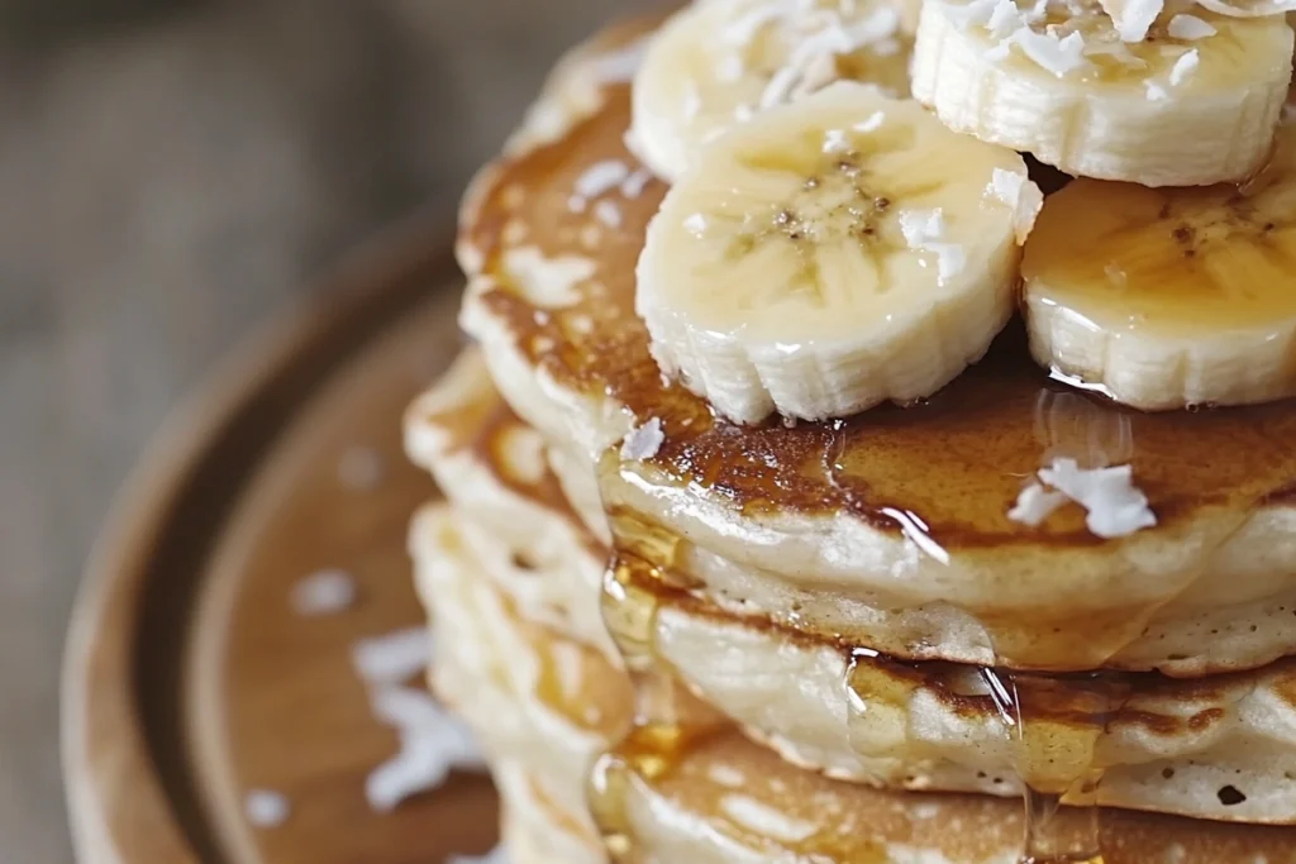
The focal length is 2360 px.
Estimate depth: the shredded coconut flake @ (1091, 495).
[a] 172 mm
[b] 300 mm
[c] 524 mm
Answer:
[a]
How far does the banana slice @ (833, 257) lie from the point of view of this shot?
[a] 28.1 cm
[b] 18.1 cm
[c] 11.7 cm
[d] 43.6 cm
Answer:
[b]
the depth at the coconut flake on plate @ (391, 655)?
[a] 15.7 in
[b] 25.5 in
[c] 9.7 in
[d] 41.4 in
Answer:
[c]
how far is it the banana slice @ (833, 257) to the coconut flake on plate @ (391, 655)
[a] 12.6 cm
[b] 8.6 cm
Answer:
[b]
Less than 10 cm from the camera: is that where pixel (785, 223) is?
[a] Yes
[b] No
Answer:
[b]
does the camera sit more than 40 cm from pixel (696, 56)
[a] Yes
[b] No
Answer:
[b]
